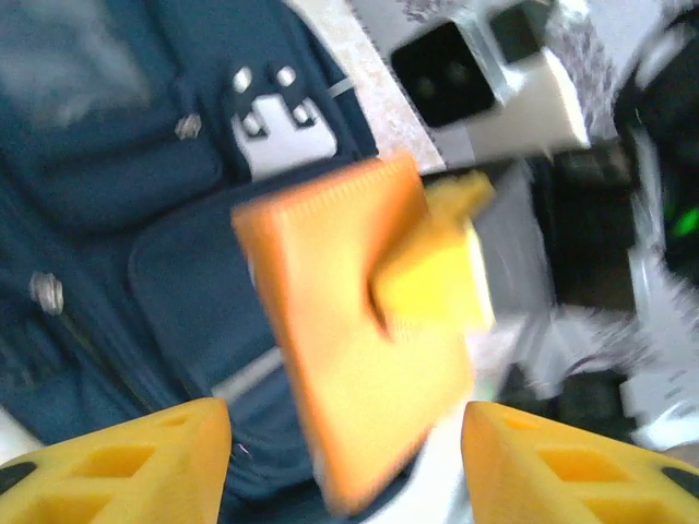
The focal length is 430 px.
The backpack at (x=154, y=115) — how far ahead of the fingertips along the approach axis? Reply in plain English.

The forward distance from the fingertips along the gripper's axis to the backpack at (x=154, y=115) is 0.217 m.

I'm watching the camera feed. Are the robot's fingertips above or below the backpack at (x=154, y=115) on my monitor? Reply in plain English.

The robot's fingertips appear below the backpack at (x=154, y=115) in the image.

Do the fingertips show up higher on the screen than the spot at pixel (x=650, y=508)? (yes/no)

Yes.

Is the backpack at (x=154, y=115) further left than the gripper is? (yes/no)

Yes.

